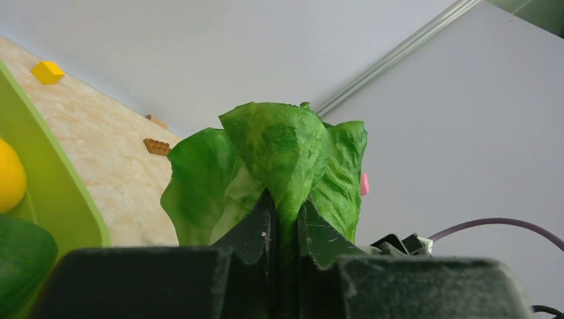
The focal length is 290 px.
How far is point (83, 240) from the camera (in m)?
0.258
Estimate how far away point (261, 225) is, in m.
0.094
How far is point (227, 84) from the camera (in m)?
0.705
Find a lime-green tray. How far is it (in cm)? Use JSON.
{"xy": [57, 206], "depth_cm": 26.9}
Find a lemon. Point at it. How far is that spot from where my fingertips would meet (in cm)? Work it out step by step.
Where the fingertips would meet: at (286, 196), depth ≈ 14.9 cm
Lemon: at (12, 173), depth ≈ 24.6 cm
Ahead = object depth - fingertip depth = 24.6 - 14.9 = 9.7 cm
Right of the fingertips ≈ -23.7 cm
Down from the fingertips ≈ -0.8 cm
Distance = √(ahead² + right² + down²) = √(9.7² + (-23.7)² + (-0.8)²) = 25.6 cm
